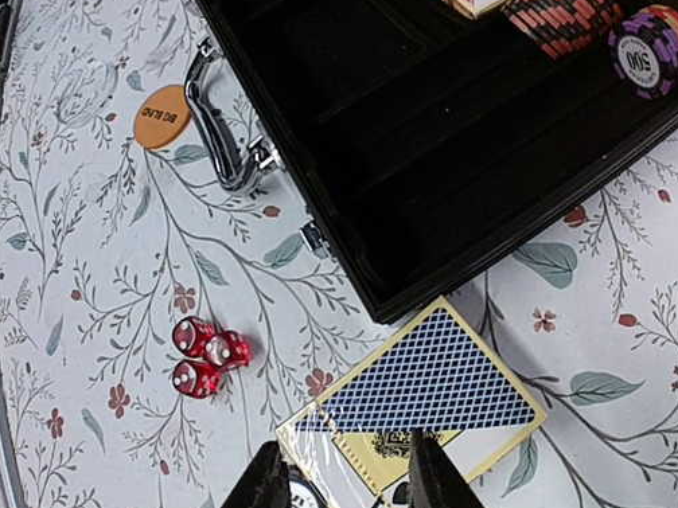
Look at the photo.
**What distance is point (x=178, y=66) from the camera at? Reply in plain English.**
Point (x=178, y=66) appears at a camera distance of 292 millimeters.

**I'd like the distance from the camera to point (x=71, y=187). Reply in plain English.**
The distance between the lens and point (x=71, y=187) is 294 millimeters.

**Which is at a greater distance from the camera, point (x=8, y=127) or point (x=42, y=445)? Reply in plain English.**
From the camera's viewpoint, the farther of point (x=8, y=127) and point (x=42, y=445) is point (x=8, y=127).

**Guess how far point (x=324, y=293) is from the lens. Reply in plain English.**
The scene depth at point (x=324, y=293) is 214 millimeters.

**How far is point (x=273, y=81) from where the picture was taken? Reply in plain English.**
Along the camera's viewing axis, point (x=273, y=81) is 220 millimeters out.

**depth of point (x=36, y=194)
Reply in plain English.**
The z-distance from the camera to point (x=36, y=194) is 308 millimeters.

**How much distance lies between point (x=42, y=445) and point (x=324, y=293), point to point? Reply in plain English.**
The estimated distance from point (x=324, y=293) to point (x=42, y=445) is 221 millimeters.

